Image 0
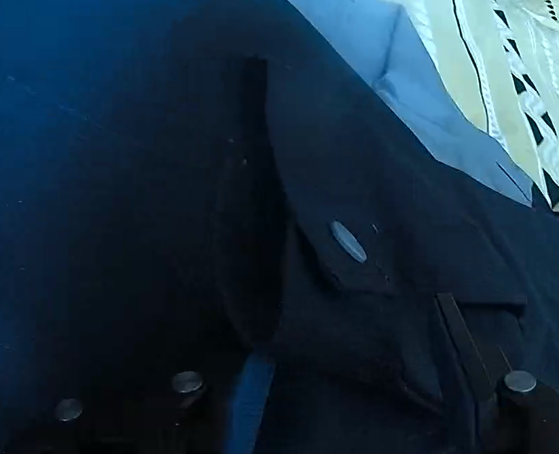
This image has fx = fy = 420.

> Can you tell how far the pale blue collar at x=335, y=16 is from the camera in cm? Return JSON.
{"answer_cm": 22.4}
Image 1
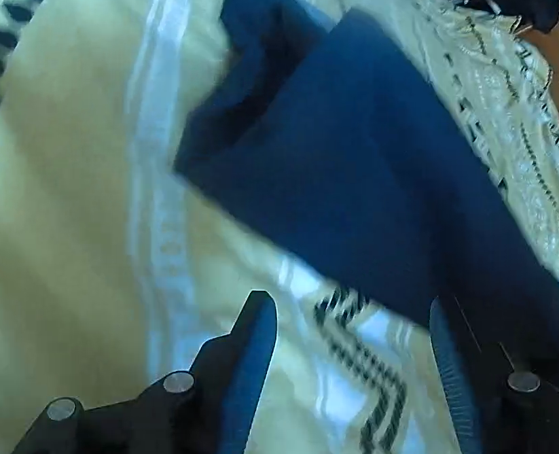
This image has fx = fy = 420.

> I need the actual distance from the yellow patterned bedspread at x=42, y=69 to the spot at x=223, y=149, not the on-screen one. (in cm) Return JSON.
{"answer_cm": 10.4}
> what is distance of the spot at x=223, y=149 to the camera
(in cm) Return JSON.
{"answer_cm": 22.0}
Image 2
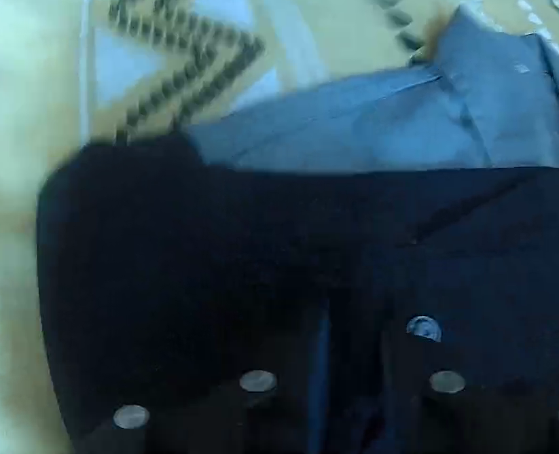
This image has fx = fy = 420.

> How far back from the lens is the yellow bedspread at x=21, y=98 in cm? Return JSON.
{"answer_cm": 14.2}
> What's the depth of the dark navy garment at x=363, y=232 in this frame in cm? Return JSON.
{"answer_cm": 13.8}
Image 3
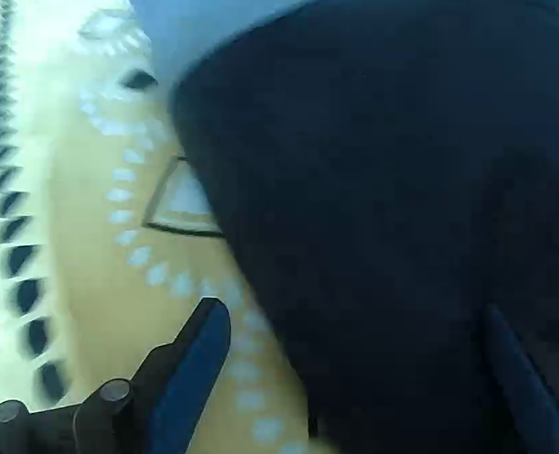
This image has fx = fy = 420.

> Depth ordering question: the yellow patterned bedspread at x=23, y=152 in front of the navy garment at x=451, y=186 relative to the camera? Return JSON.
{"answer": false}
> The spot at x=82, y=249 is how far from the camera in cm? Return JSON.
{"answer_cm": 16.1}
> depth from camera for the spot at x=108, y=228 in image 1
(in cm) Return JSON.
{"answer_cm": 15.7}
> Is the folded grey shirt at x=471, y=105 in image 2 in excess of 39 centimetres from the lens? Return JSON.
{"answer": false}
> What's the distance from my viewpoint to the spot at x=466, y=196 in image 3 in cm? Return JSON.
{"answer_cm": 13.4}
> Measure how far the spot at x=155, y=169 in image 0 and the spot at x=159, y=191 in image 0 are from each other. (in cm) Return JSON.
{"answer_cm": 0.7}
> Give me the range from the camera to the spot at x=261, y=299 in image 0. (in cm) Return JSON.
{"answer_cm": 11.7}
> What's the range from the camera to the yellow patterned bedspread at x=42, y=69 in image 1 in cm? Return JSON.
{"answer_cm": 16.2}
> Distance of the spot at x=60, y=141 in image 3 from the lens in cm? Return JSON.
{"answer_cm": 19.5}
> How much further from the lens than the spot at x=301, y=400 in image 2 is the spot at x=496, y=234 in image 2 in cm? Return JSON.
{"answer_cm": 7.3}
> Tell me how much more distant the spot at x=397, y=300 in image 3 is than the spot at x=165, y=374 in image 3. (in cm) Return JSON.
{"answer_cm": 3.3}
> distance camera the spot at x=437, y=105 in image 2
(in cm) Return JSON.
{"answer_cm": 18.4}
